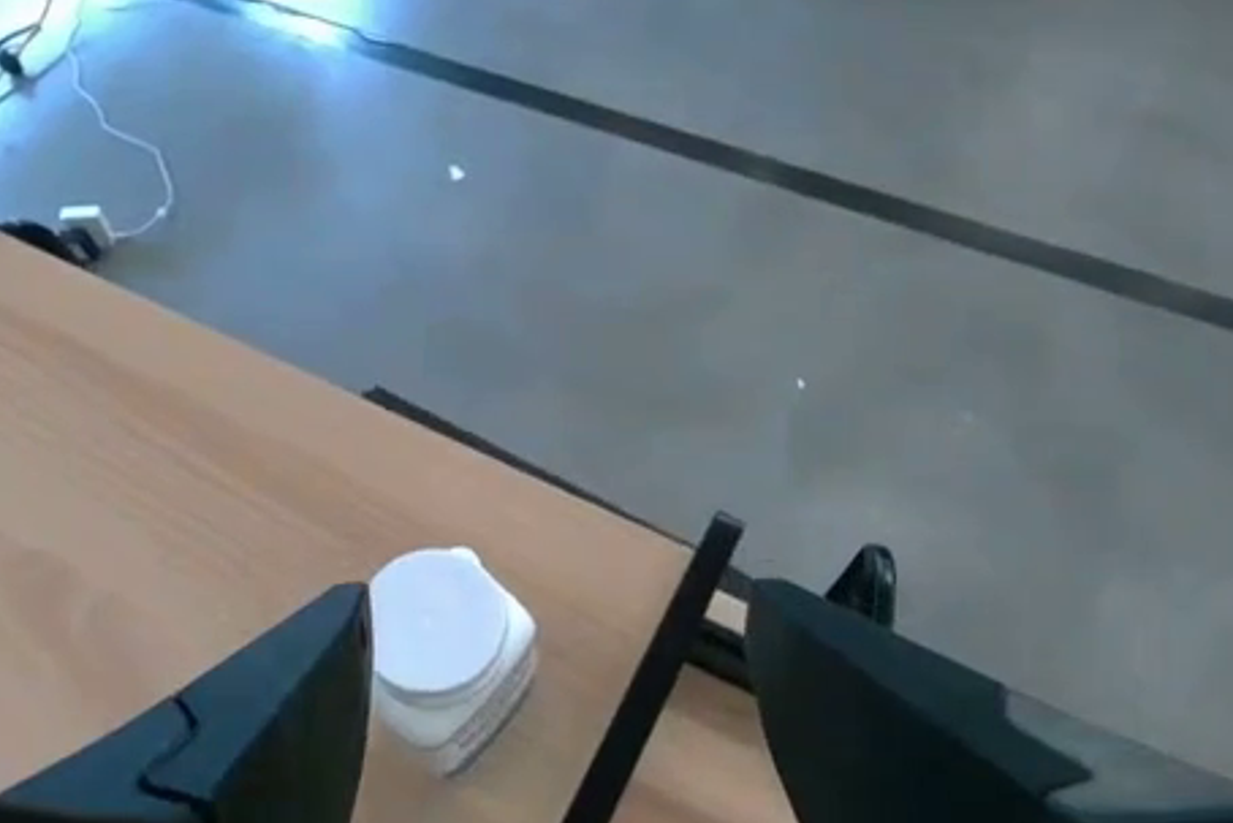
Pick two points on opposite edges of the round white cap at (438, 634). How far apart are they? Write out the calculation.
Actual size ~ 3.8 cm
Edges: (438, 550), (438, 693)
Size in pixels = 693 - 550 = 143 px
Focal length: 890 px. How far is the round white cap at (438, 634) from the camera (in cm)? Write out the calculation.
Depth = focal length * actual size / size in pixels = 890 * 3.8 / 143 = 23.7 cm
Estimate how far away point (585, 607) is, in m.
0.31
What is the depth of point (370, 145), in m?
1.90
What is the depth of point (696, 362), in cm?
158.1
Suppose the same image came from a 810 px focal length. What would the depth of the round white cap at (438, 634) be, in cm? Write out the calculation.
Depth = focal length * actual size / size in pixels = 810 * 3.8 / 143 = 21.5 cm
